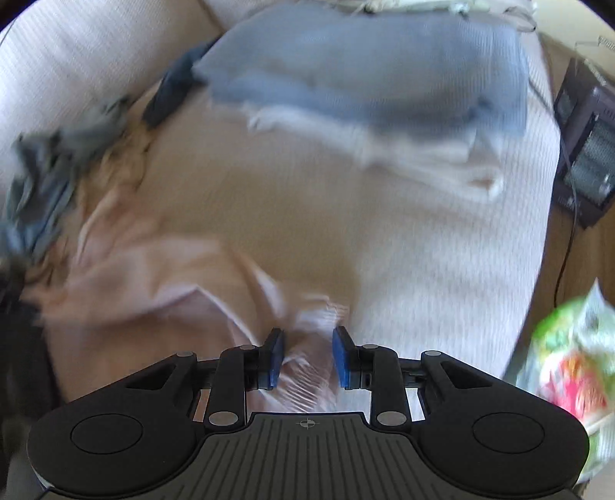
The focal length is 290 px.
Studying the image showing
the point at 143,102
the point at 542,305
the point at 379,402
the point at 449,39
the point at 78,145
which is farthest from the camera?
the point at 542,305

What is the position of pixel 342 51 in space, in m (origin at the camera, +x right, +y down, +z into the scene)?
(0.031, -0.206, 0.217)

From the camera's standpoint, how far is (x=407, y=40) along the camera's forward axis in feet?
0.641

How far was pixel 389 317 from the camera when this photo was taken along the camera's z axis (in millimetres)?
179

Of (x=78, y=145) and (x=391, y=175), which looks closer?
(x=391, y=175)

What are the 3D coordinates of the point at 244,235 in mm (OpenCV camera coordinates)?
(-53, -25, 226)

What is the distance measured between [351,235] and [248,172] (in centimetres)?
11.9

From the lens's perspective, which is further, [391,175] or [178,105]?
[178,105]

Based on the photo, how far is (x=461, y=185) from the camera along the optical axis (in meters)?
0.195

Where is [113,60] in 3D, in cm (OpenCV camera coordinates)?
(-32.6, -34.2, 29.6)

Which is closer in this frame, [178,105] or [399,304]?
[399,304]

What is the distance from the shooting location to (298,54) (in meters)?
0.231

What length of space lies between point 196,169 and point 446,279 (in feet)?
0.859

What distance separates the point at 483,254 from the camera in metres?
0.185

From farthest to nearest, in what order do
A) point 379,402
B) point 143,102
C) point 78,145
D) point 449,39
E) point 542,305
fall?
point 542,305, point 143,102, point 78,145, point 449,39, point 379,402

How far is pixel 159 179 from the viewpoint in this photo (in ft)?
0.960

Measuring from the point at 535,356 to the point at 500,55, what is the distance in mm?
322

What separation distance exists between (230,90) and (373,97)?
0.572 feet

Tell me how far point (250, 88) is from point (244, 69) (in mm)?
27

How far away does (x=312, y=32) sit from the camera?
23.8cm

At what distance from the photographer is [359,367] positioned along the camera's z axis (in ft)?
0.320

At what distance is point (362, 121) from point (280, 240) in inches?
4.63

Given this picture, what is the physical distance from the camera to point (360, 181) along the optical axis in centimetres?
22.2
